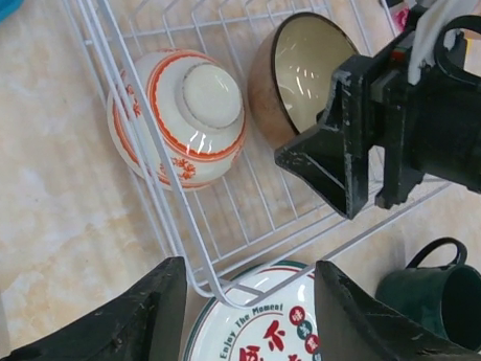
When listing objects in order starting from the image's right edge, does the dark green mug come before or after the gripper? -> Before.
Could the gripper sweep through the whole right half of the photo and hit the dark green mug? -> Yes.
